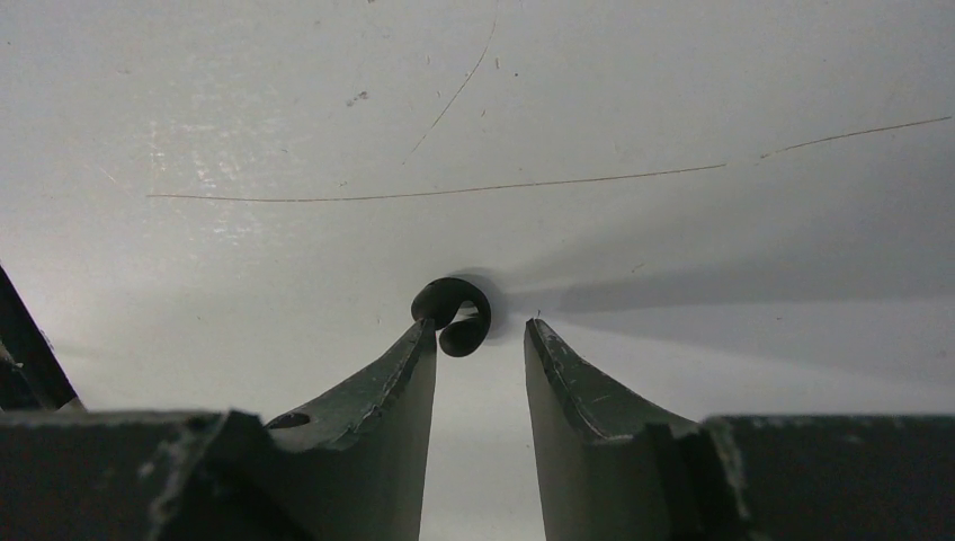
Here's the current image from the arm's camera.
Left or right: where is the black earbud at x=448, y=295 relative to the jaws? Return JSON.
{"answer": "left"}
